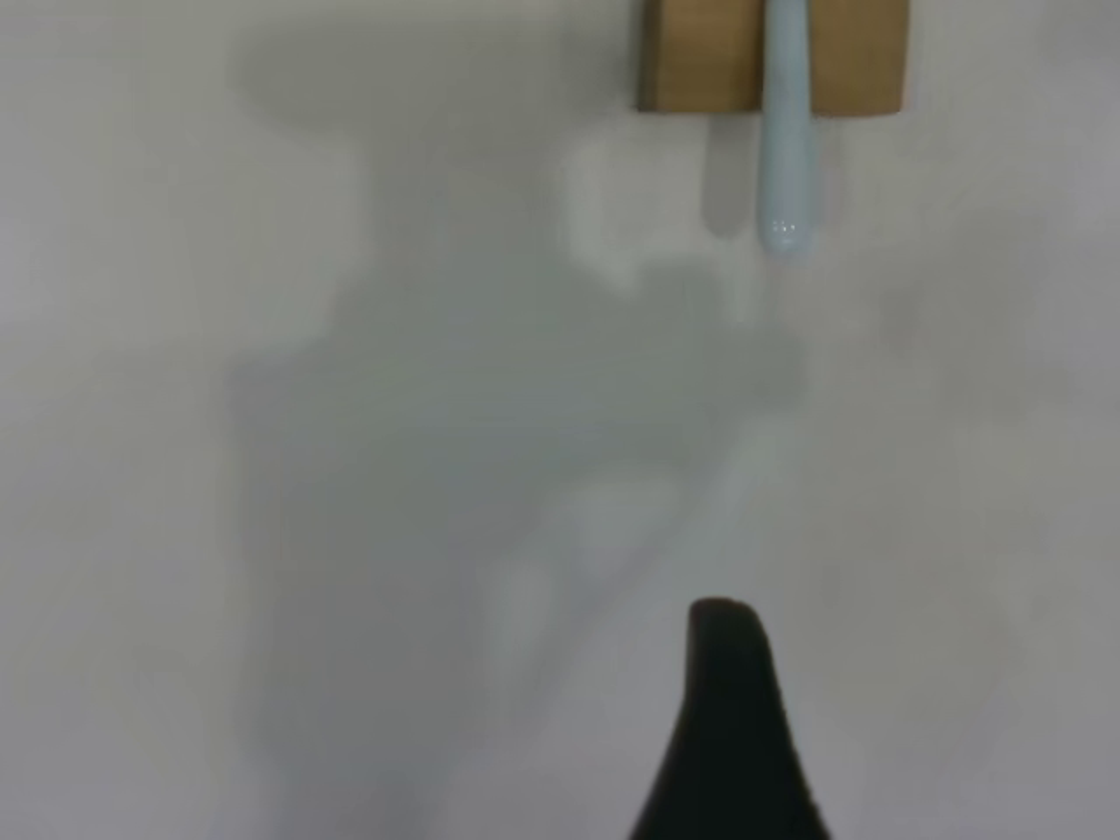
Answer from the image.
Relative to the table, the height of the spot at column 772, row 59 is 1.5 inches.
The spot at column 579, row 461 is 0.0 inches above the table.
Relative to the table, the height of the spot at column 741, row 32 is 1.3 inches.
